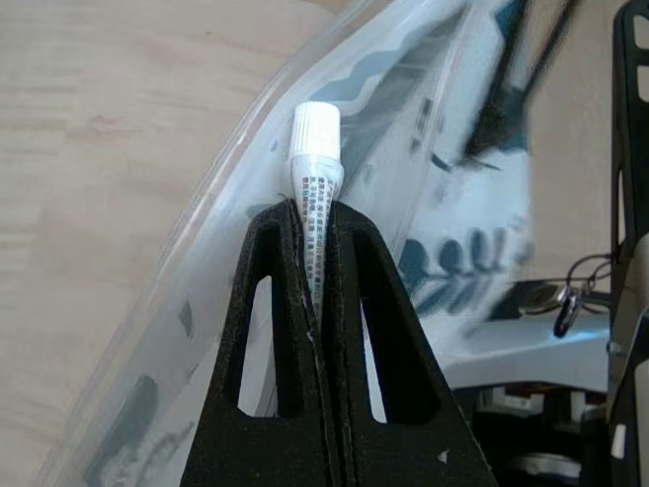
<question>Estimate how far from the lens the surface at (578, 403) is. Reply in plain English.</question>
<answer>It's 81.7 cm away.</answer>
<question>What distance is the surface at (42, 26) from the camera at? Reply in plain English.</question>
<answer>It's about 30.2 cm away.</answer>
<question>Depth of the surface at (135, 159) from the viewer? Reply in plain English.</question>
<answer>About 27.6 cm from the camera.</answer>
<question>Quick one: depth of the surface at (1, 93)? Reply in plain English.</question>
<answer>It's roughly 28.5 cm from the lens.</answer>
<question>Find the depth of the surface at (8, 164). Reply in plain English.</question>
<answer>Its depth is about 27.1 cm.</answer>
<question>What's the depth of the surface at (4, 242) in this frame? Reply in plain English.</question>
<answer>It's roughly 25.6 cm from the lens.</answer>
